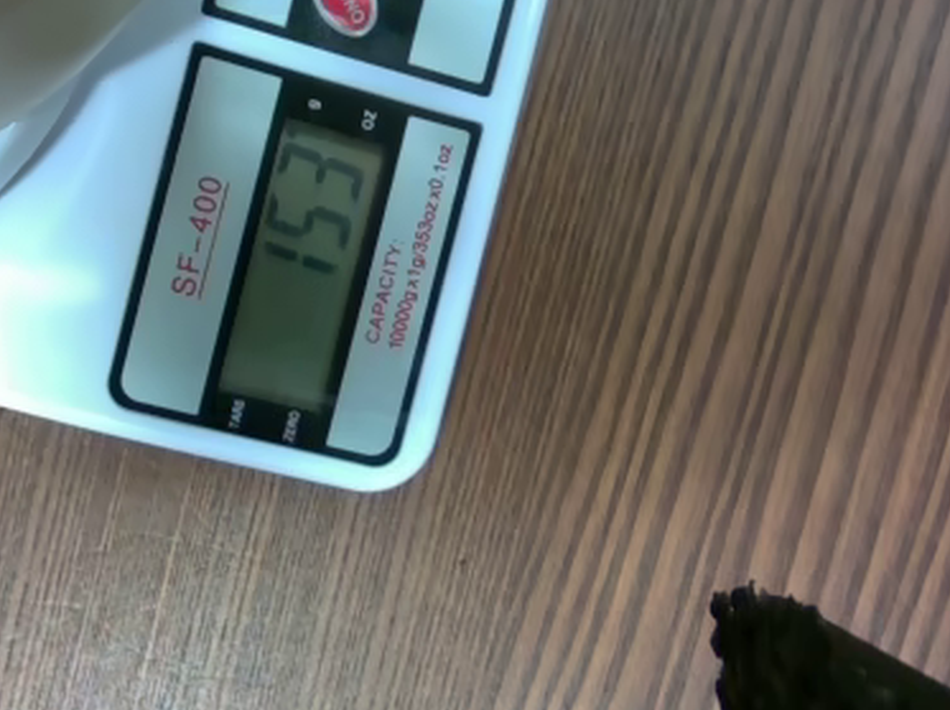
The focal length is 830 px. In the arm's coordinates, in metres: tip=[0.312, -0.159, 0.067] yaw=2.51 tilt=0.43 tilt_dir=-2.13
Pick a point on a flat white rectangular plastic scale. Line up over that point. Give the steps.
Flat white rectangular plastic scale: at (301, 260)
Spot straight below the gripper: (364, 488)
Offset right in the image ≈ -0.012 m
Offset up in the image ≈ 0.047 m
Image right, in the arm's axes = (cos(yaw), sin(yaw)) = (cos(2.51), sin(2.51)) = (-0.807, 0.590)
Image up, in the arm's axes = (-sin(yaw), cos(yaw)) = (-0.590, -0.807)
Move = offset right × image right + offset up × image up = -0.012 × (-0.807, 0.590) + 0.047 × (-0.590, -0.807) = (-0.018, -0.045) m
Goal = tip + move = (0.312, -0.159) + (-0.018, -0.045) = (0.294, -0.204) m
Length of the move = √((-0.018)² + (-0.045)²) = 0.048 m
Lined up already (within 0.02 m)? 0.048 ≥ 0.02, so no
